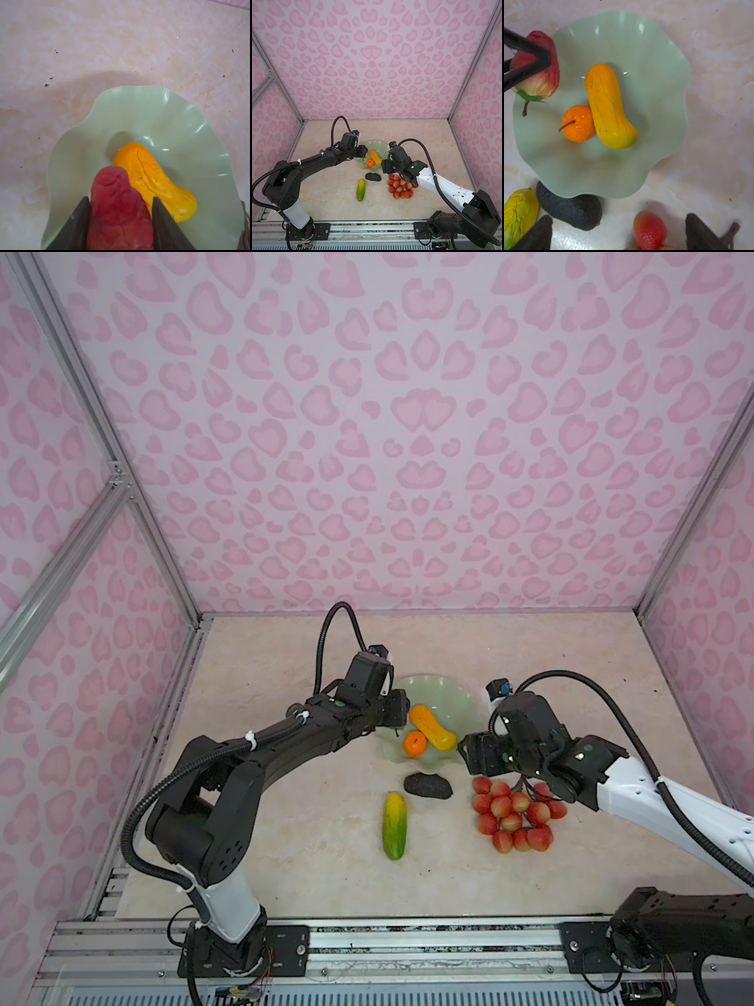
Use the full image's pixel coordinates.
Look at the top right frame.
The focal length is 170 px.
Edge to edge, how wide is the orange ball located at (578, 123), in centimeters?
4.7 centimeters
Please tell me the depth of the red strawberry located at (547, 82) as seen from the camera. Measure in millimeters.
183 millimeters
